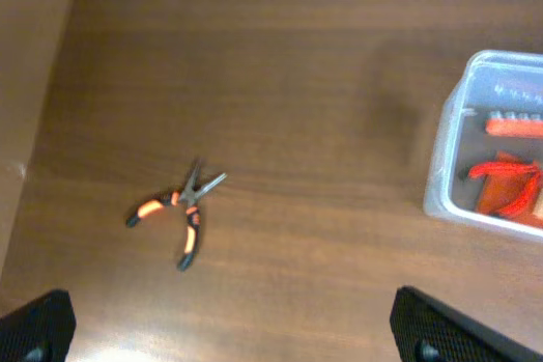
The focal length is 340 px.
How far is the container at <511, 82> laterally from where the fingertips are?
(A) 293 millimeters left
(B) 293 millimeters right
B
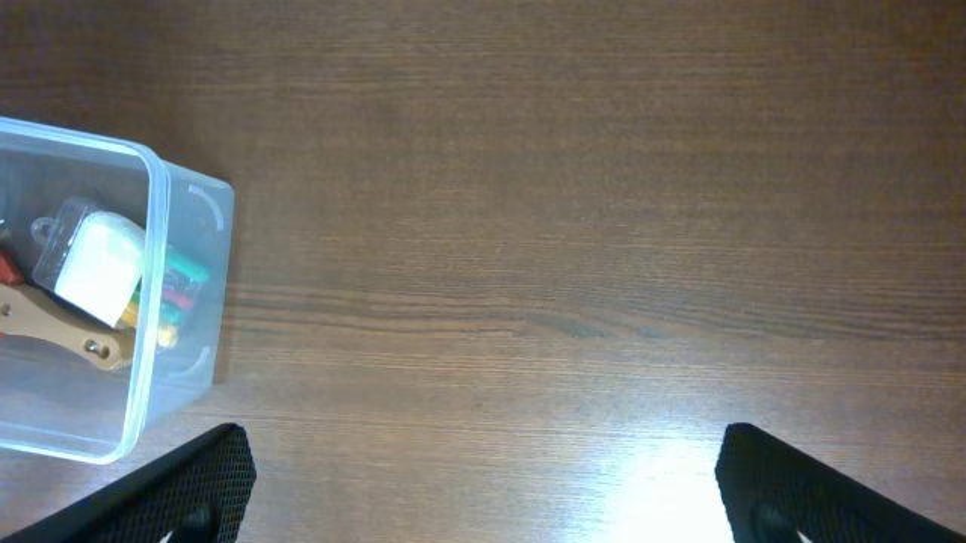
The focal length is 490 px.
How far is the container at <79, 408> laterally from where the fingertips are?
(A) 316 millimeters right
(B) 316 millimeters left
B
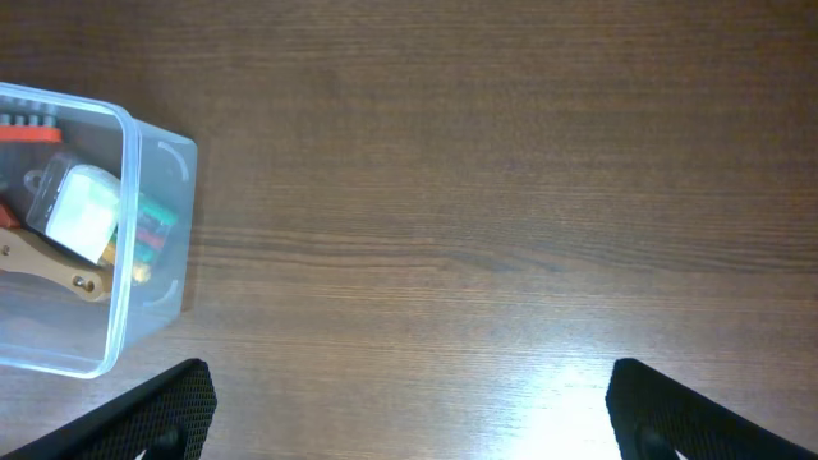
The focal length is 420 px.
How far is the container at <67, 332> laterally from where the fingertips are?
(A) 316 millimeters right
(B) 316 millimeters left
B
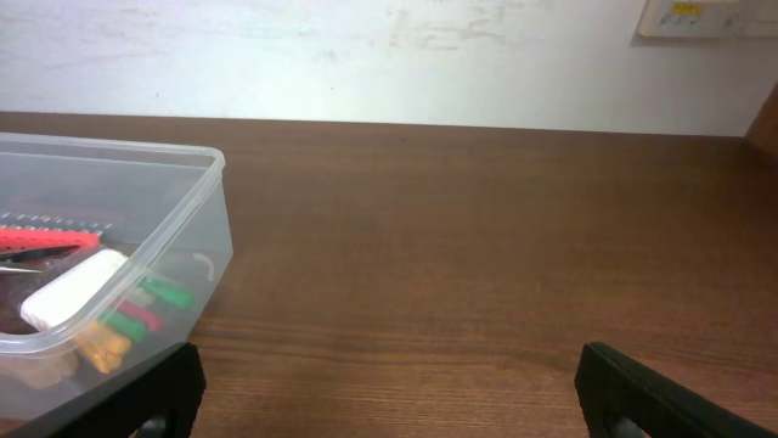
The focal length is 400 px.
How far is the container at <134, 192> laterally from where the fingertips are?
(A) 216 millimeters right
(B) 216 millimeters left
B
